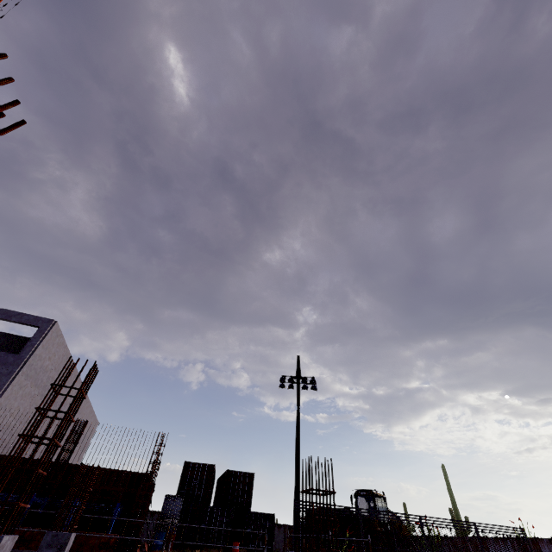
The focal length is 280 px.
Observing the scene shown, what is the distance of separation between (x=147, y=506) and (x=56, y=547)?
10.8 meters

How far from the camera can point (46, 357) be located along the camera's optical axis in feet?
67.4

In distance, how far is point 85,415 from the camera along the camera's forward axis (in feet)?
109

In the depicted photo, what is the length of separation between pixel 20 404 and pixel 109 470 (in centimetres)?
869

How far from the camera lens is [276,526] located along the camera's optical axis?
2688 cm

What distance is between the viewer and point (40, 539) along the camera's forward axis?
1132cm

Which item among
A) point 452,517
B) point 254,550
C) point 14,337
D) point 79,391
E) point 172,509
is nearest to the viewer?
point 79,391

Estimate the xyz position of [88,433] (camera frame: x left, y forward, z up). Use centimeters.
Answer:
(2474, 3641, -2076)

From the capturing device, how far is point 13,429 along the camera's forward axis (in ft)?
62.5

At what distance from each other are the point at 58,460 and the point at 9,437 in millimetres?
6713

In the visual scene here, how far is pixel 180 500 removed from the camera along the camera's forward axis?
18.5 m

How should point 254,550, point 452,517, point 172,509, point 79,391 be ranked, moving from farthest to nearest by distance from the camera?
point 452,517 > point 254,550 > point 172,509 > point 79,391

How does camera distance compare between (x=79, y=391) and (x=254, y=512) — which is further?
(x=254, y=512)

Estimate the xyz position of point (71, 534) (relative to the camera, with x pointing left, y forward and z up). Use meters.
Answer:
(5.25, 7.07, -6.62)

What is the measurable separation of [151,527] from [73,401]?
93.2ft

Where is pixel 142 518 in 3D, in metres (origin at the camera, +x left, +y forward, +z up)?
(7.34, 15.21, -13.38)

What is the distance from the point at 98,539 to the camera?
11859 millimetres

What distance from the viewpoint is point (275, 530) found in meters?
26.6

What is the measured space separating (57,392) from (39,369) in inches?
821

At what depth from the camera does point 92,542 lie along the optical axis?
1173 centimetres

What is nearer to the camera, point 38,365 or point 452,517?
point 38,365

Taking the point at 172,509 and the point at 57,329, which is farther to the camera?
the point at 57,329

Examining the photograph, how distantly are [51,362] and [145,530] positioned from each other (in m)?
16.5
